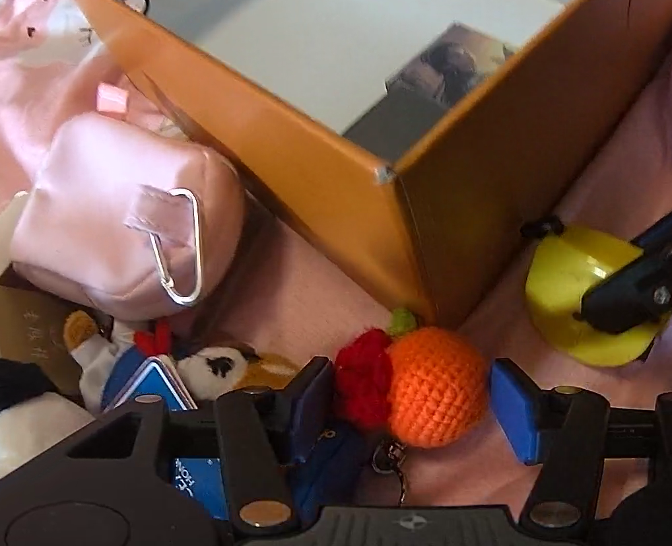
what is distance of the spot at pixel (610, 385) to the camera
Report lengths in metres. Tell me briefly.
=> The distance from the camera to the spot at pixel (610, 385) is 0.160 metres.
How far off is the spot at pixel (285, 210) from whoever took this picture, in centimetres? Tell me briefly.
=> The depth of the spot at pixel (285, 210) is 19.9 centimetres.
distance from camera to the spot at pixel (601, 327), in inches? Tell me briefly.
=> The spot at pixel (601, 327) is at a depth of 5.8 inches.
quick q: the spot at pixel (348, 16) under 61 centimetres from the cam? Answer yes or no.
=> yes
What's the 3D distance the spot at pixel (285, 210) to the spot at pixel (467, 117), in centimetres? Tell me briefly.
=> Going straight from the spot at pixel (285, 210) to the spot at pixel (467, 117) covers 11.5 centimetres.
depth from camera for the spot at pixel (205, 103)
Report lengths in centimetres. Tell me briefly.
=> In camera coordinates, the spot at pixel (205, 103) has a depth of 15.7 centimetres.
